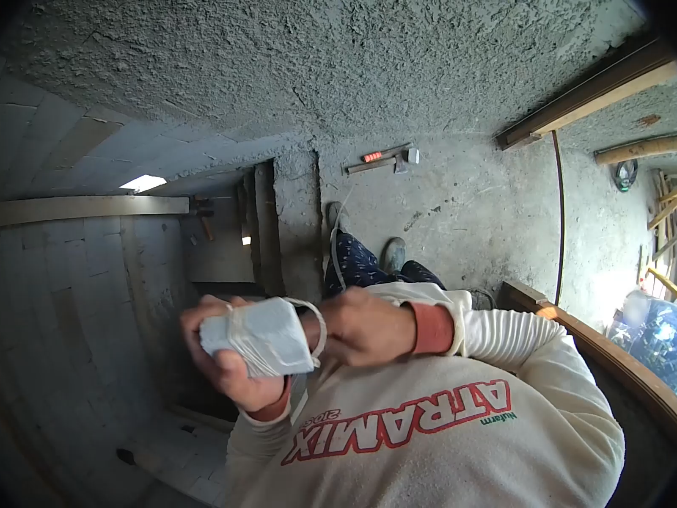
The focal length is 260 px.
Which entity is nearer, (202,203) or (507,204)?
(507,204)

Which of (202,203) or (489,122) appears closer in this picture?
(489,122)

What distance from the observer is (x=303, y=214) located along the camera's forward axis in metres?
1.454

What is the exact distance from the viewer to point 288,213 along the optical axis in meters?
1.476

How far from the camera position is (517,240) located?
4.147ft

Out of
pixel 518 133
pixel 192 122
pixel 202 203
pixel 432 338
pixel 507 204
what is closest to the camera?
pixel 432 338

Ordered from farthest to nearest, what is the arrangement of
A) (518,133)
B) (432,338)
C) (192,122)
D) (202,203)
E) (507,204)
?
(202,203) → (507,204) → (518,133) → (192,122) → (432,338)

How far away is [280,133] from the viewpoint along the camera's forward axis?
1.162 meters

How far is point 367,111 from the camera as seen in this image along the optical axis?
97.6 centimetres

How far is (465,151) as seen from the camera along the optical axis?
1248 millimetres

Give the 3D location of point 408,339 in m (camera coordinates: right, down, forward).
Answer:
(0.076, 0.091, 0.264)

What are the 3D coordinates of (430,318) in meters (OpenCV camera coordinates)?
(0.105, 0.072, 0.276)

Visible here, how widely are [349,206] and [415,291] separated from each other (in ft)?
3.133

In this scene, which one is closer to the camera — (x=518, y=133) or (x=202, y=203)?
(x=518, y=133)

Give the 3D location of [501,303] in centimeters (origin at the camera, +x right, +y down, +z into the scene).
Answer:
(82.2, 24.1, 110.3)

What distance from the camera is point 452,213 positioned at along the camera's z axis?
130.6cm

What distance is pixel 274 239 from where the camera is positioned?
5.112 ft

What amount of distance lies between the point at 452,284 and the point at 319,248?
0.780 meters

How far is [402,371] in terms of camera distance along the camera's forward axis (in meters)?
0.274

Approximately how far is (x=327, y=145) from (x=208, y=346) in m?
1.341

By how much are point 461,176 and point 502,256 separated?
20.26 inches

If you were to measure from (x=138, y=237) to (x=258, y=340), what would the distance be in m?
2.562

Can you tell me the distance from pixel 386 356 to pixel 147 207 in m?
2.128
